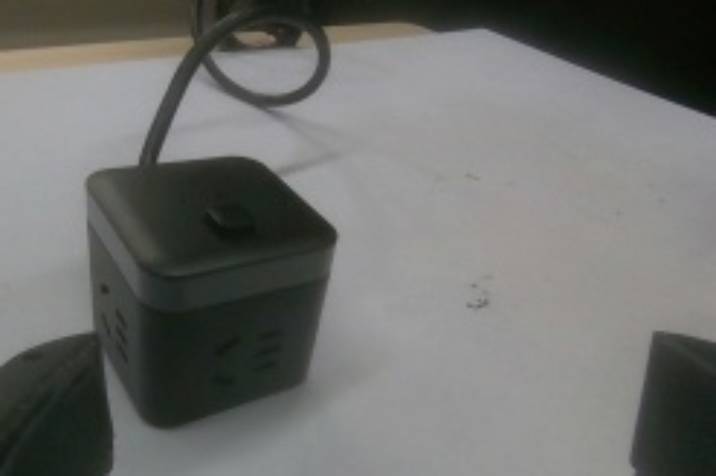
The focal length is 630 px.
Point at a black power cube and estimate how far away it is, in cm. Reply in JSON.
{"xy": [210, 245], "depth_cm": 16.6}
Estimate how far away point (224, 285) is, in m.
0.165
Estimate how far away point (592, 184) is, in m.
0.393
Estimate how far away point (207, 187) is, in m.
0.190
